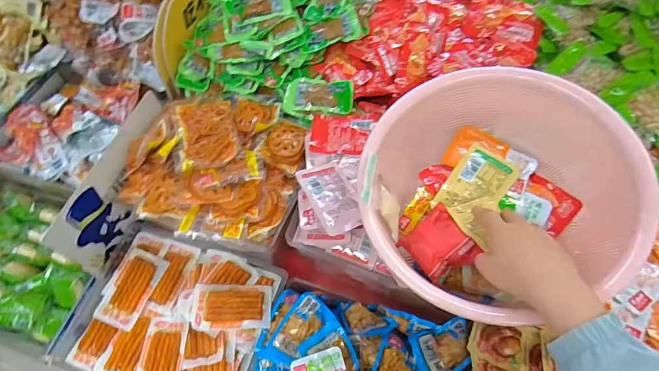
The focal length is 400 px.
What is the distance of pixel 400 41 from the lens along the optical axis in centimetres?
65.7

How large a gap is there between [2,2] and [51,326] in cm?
65.8

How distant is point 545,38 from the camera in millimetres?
619

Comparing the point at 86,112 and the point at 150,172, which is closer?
the point at 150,172

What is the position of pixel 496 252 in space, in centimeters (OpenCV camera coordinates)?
(18.1, 7.3, 43.0)

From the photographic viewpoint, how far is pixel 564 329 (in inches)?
13.98

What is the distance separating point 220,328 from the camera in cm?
60.2

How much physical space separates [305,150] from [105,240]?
0.376 metres

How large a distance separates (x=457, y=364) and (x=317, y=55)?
54.4cm

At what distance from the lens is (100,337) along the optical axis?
2.072ft

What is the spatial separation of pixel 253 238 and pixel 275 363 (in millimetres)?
185

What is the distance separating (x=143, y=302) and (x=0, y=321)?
0.233 m

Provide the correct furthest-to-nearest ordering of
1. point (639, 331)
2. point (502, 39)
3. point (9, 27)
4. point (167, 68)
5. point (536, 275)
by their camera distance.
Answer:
point (9, 27) → point (167, 68) → point (502, 39) → point (639, 331) → point (536, 275)

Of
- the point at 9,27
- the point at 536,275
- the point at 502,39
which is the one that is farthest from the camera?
the point at 9,27

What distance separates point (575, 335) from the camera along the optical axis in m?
0.341

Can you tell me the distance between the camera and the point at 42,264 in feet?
2.389

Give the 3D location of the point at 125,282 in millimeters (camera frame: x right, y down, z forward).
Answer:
(-340, 161, 659)

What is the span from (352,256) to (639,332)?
1.188 ft

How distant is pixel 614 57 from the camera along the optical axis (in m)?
0.584

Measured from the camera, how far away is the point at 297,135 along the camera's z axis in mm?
666

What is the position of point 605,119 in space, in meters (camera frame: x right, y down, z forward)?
(0.327, -0.078, 0.469)

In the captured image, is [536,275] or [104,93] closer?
[536,275]

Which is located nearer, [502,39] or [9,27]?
[502,39]
